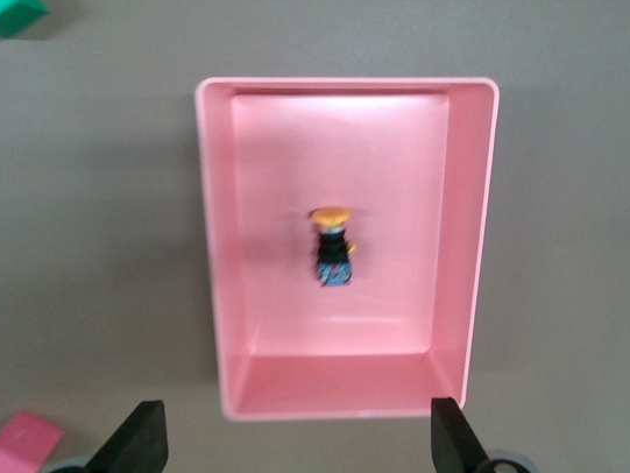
> Which is the more distant of the surface at column 586, row 268 and the bin near column 217, row 253?
surface at column 586, row 268
> What is the depth separation between the surface at column 501, row 82 and the surface at column 338, row 472, the farther of the two in centimetres?
15.1
> What distance separates the surface at column 5, row 347 from the camera in centimetres?
53.8
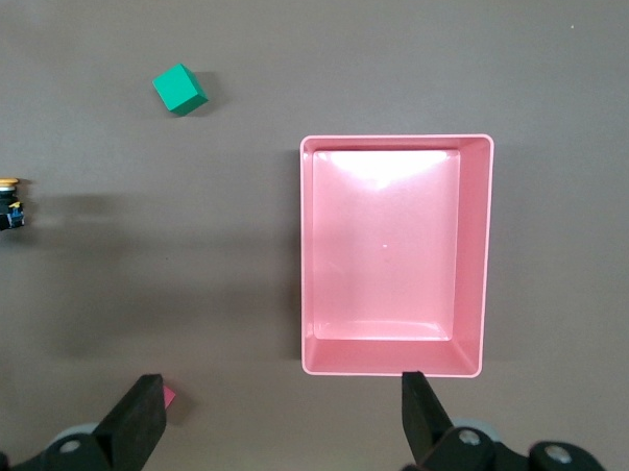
> Which is the more distant of the surface at column 543, row 171 and the surface at column 223, row 430?
surface at column 223, row 430
> What distance separates the pink plastic bin near column 474, row 250 from the camera in centimetres?
55.8
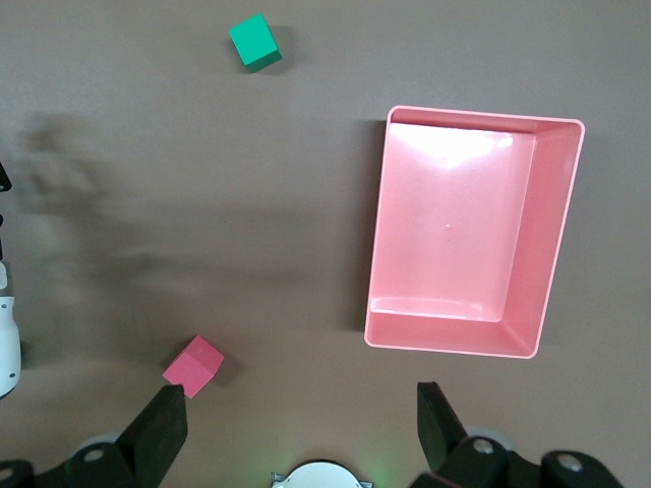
> Which is the more distant of the surface at column 473, row 449 and the surface at column 251, row 260?
surface at column 251, row 260
> What distance separates the surface at column 525, row 329 from the camera in centimetres?
57.0
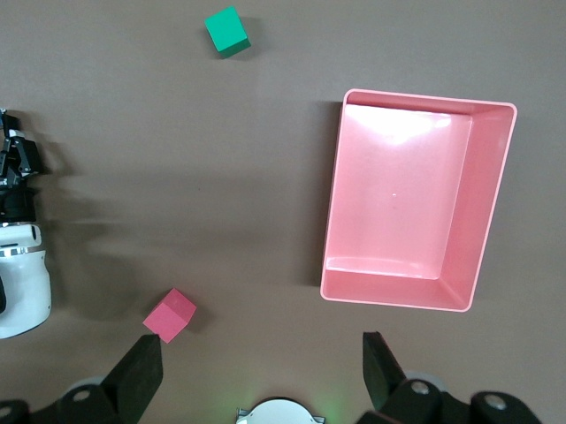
> Which is the more distant of the surface at column 142, row 111 and the surface at column 492, row 183?
surface at column 142, row 111
> What distance separates the surface at column 190, row 62 from the camera in centimetres?
56.3
